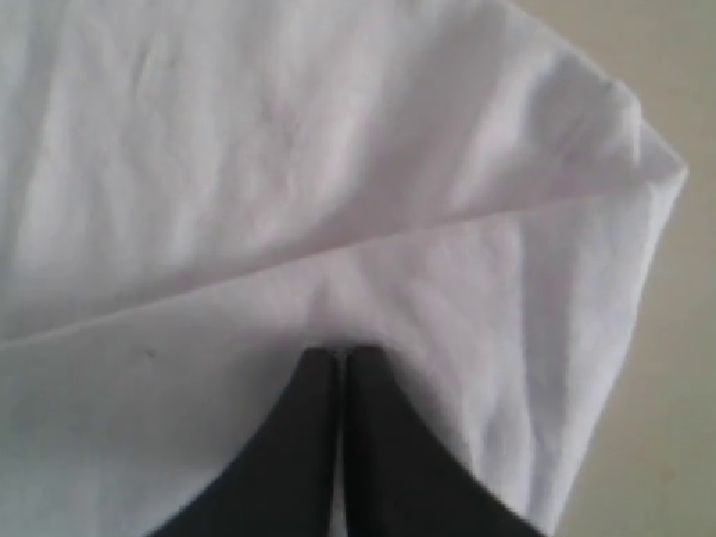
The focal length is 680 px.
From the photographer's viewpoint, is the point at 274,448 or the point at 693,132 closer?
the point at 274,448

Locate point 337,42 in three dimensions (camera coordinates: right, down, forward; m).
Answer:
(-0.004, -0.042, 0.123)

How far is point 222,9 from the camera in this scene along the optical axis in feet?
0.404

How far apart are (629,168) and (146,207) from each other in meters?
0.086

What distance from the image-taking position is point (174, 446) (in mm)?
124

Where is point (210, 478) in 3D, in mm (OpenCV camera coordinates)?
(-26, 37, 124)

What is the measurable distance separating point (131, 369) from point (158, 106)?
4.7 centimetres

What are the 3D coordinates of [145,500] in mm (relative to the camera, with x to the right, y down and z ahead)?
(-38, 41, 125)

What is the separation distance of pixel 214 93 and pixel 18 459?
73 millimetres

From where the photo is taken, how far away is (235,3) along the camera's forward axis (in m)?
0.123

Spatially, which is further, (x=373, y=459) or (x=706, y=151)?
(x=706, y=151)

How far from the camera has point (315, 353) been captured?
0.369 ft

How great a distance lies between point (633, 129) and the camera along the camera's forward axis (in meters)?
0.121

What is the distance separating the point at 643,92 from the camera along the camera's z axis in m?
0.126

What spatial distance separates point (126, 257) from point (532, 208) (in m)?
0.073

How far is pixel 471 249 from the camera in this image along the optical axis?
0.399ft

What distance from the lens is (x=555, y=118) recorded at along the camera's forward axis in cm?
12.2

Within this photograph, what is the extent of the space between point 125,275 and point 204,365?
21mm

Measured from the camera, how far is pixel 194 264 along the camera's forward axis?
4.83 inches

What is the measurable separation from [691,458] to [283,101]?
0.098m
